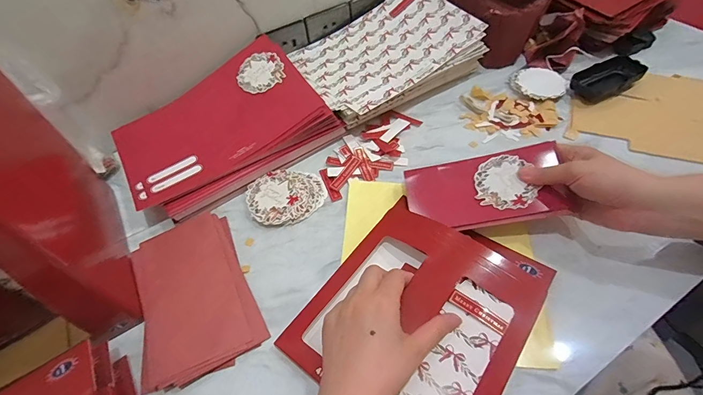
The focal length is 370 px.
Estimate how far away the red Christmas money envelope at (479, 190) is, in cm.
42.4
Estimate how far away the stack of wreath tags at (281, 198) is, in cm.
48.1
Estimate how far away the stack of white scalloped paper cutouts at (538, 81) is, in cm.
56.7
